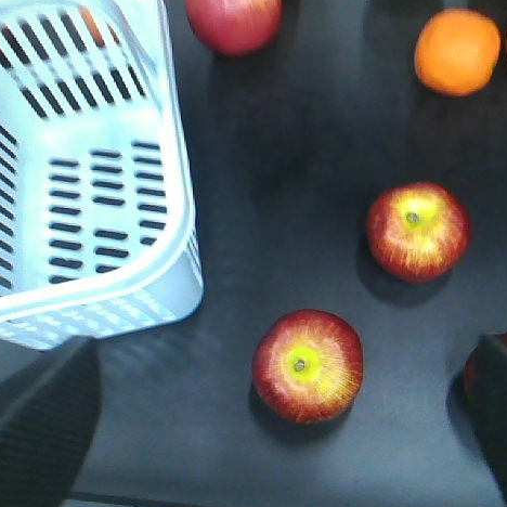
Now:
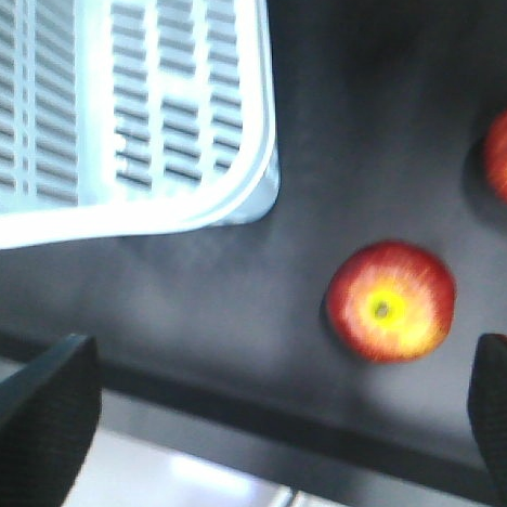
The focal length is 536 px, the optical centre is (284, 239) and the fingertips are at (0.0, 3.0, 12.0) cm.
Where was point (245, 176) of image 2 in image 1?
[170, 244]
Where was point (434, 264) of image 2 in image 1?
[340, 321]
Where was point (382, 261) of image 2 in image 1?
[295, 322]
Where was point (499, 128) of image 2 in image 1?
[372, 211]
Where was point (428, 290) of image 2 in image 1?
[336, 341]
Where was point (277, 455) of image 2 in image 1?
out of view
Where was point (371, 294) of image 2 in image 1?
[289, 351]
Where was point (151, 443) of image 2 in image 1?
out of view
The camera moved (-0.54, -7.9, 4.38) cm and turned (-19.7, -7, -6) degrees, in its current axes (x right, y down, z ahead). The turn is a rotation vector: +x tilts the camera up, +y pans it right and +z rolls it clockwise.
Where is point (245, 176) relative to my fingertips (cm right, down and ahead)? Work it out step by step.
In image 1: (170, 244)
Lens distortion: small
With the camera's turn undone = (170, 244) rotated by (19.7, 7, 6) degrees = (243, 45)
Shift in y = 45 − 176 = -131 px
Pixels from centre = 45 − 239 = -194 px
Depth = (focal length × move down − pixels from centre × move ahead) ÷ shift = (536 × (-7.9) − (-194) × 4.38) ÷ (-131) = (-4234.4 − (-849.72)) ÷ (-131) = -3384.68 ÷ (-131) = 25.8 cm
Right of the camera = (x − centre x) × depth ÷ focal length = (245 − 284) × 25.8 ÷ 536 = -1.9 cm
Down from the camera = (y − centre y) × depth ÷ focal length = (176 − 239) × 25.8 ÷ 536 = -3.0 cm
From the fingertips = (right, down, depth) − fingertips = (-1.9, -3.0, 25.8) − (0.0, 3.0, 12.0) = (-1.9, -6.0, 13.8) cm
If I closed now, would that point be between the fingertips? no
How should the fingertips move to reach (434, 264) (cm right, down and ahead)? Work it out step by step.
In image 1: (340, 321)
Lens distortion: small
With the camera's turn undone = (340, 321) rotated by (19.7, 7, 6) degrees = (409, 144)
Shift in y = 144 − 264 = -120 px
Pixels from centre = 144 − 239 = -95 px
Depth = (focal length × move down − pixels from centre × move ahead) ÷ shift = (536 × (-7.9) − (-95) × 4.38) ÷ (-120) = (-4234.4 − (-416.1)) ÷ (-120) = -3818.3 ÷ (-120) = 31.8 cm
Right of the camera = (x − centre x) × depth ÷ focal length = (434 − 284) × 31.8 ÷ 536 = 8.9 cm
Down from the camera = (y − centre y) × depth ÷ focal length = (264 − 239) × 31.8 ÷ 536 = 1.5 cm
From the fingertips = (right, down, depth) − fingertips = (8.9, 1.5, 31.8) − (0.0, 3.0, 12.0) = (8.9, -1.5, 19.8) cm
If I closed now, would that point be between the fingertips? no
